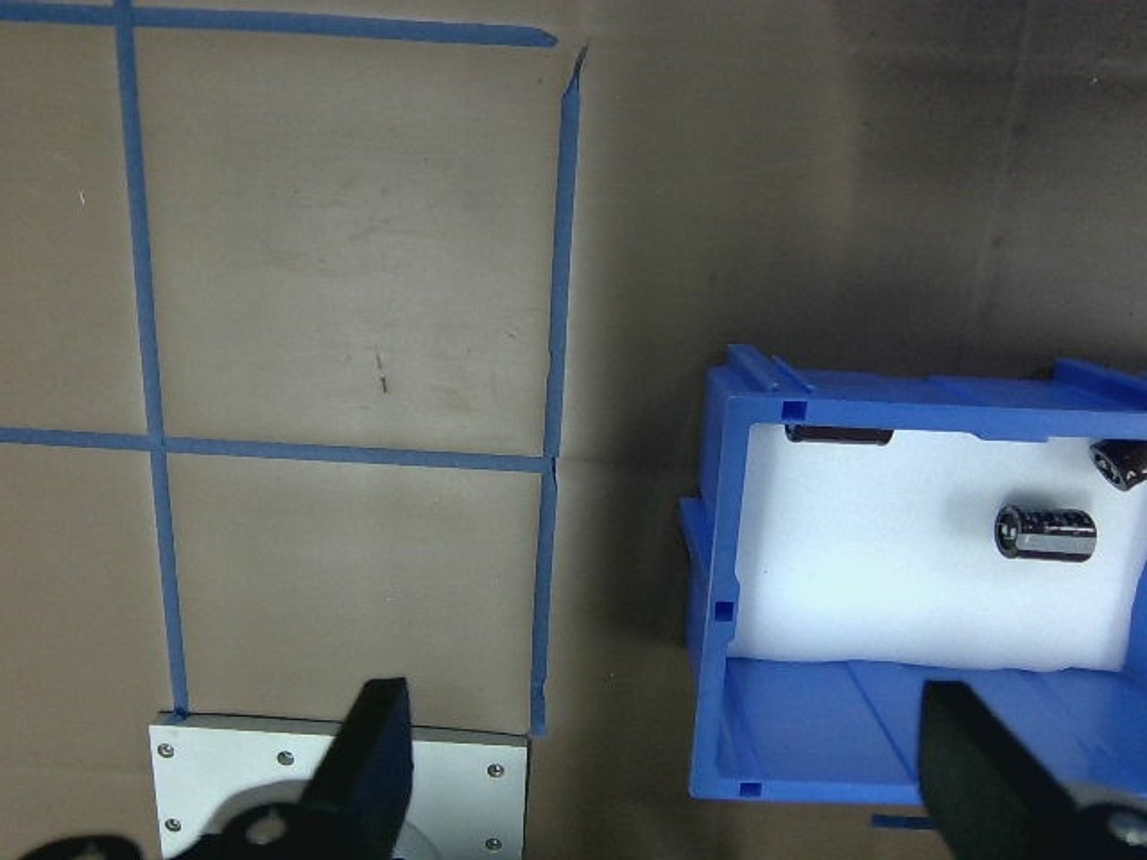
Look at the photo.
If the short blue tape strip at (336, 27) slides left in the image, does the sideways gap between it and the black battery at (1029, 533) get smaller?
No
A pointer held at the short blue tape strip at (336, 27) should indicate the black battery at (1029, 533). Which way in the image does it aim horizontally, left or right?
Right
